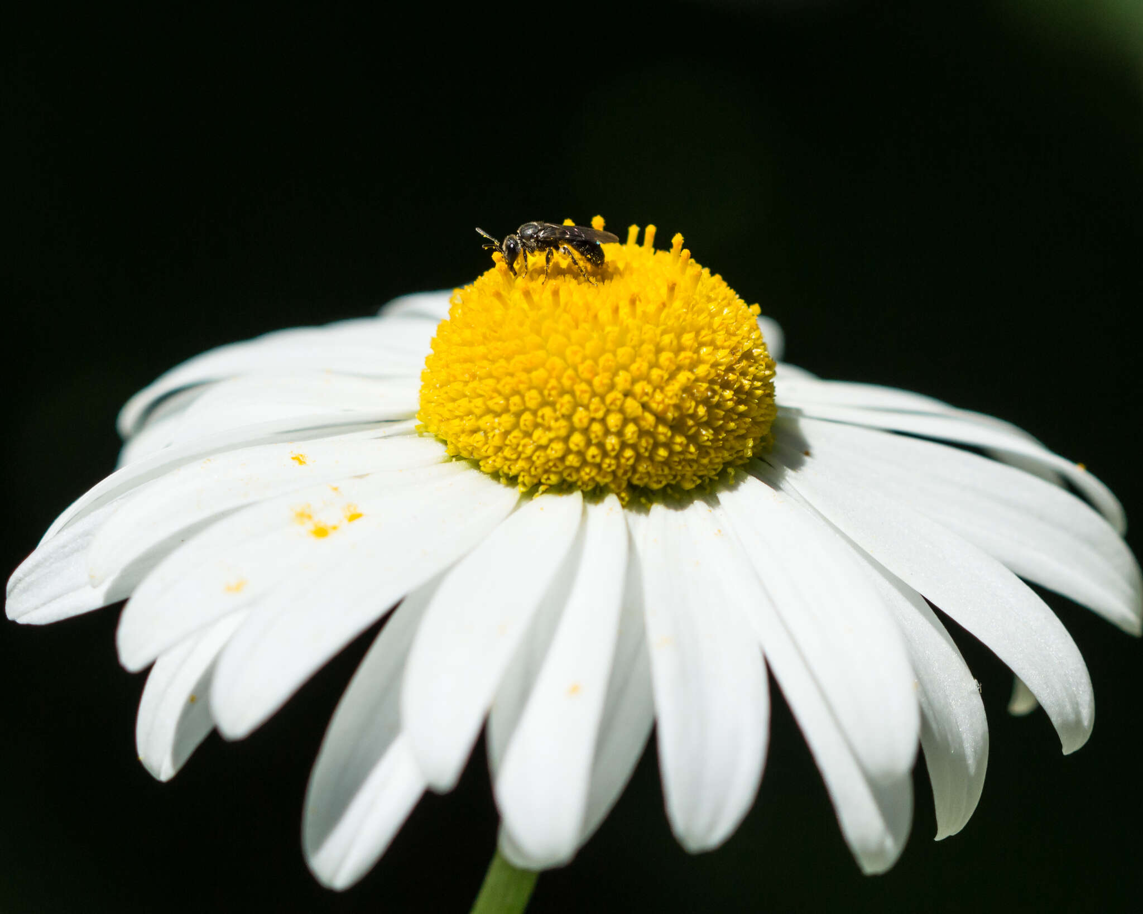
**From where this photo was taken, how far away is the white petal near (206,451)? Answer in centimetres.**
approx. 6.4 cm

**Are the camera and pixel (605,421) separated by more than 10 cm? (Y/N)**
N

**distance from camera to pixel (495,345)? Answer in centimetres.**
approx. 6.4 cm

